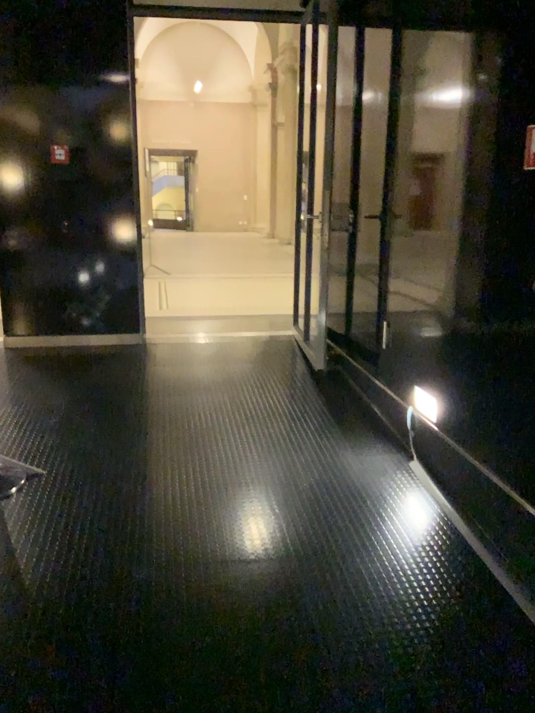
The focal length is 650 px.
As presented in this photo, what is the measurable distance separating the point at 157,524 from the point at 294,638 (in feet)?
2.81

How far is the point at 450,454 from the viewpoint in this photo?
9.91 feet

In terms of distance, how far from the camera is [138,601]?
2268 mm

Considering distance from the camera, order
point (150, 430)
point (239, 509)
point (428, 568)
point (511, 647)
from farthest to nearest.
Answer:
1. point (150, 430)
2. point (239, 509)
3. point (428, 568)
4. point (511, 647)

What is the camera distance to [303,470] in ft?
10.7

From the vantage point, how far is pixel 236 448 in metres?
3.48

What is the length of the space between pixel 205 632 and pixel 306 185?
2.95 m

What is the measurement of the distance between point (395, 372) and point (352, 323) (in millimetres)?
622

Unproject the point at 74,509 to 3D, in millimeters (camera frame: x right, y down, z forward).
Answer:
(-843, 670, 2841)

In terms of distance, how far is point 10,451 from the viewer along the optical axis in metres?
3.32

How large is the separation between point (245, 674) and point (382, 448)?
181 centimetres

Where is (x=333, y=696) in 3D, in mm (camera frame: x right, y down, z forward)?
(193, 986, 1891)

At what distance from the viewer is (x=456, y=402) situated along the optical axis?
324 centimetres

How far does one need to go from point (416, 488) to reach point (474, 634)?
3.23 ft

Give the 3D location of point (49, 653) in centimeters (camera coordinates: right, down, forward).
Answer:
(-67, 92, 201)

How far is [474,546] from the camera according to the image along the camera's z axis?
104 inches

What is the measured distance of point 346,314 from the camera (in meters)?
4.34

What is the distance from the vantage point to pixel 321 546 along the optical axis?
262 centimetres

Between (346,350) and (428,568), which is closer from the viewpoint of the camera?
(428,568)

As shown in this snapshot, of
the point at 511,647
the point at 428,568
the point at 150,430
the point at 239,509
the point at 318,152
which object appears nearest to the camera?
the point at 511,647

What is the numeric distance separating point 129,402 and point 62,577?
5.94 feet

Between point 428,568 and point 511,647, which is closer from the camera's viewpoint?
point 511,647

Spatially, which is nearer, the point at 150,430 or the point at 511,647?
the point at 511,647
